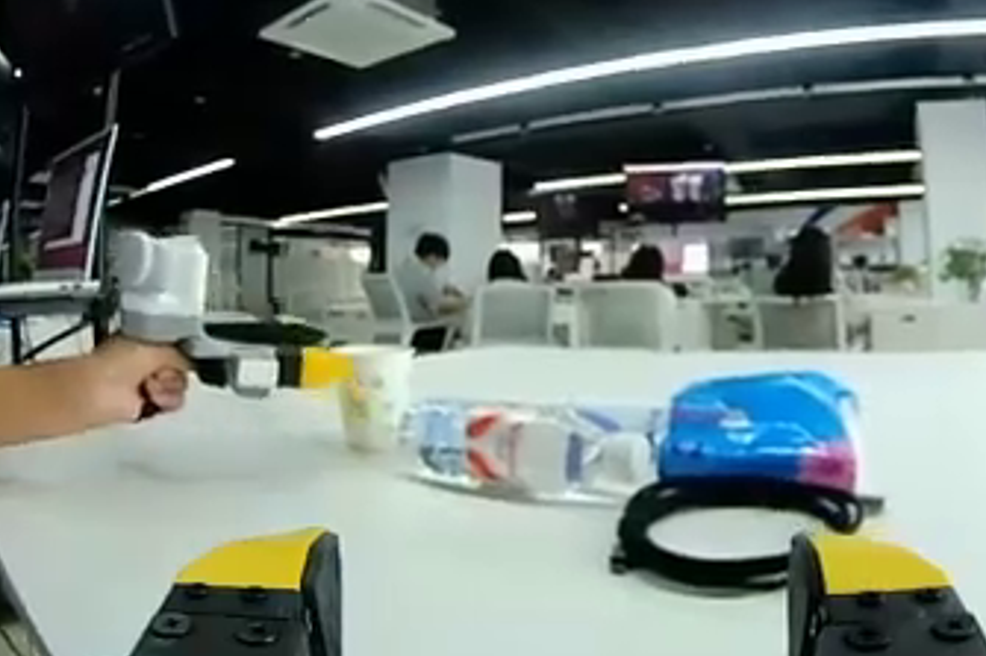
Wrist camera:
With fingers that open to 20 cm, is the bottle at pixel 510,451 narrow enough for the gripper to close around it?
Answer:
yes
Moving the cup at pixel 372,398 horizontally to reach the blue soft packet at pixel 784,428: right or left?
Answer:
right
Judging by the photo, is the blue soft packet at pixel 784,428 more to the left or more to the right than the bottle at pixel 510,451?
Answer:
right
